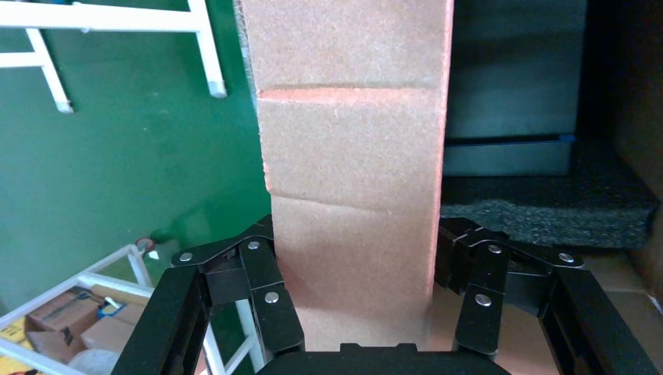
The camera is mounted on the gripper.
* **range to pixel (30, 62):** 162.3cm
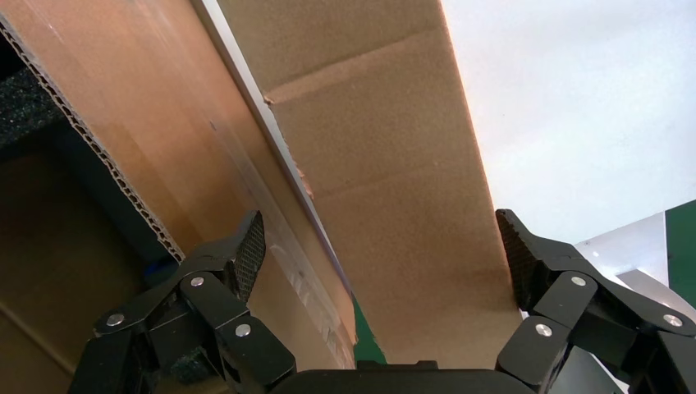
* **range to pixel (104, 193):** 43.9cm
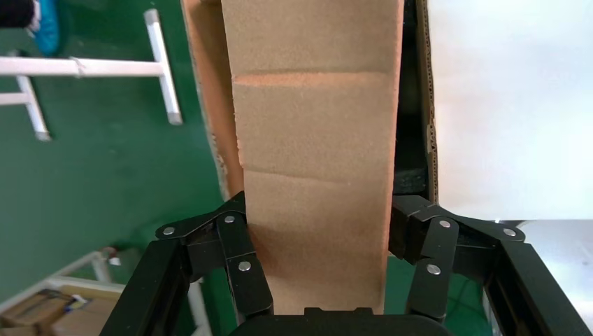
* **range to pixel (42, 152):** 187.2cm
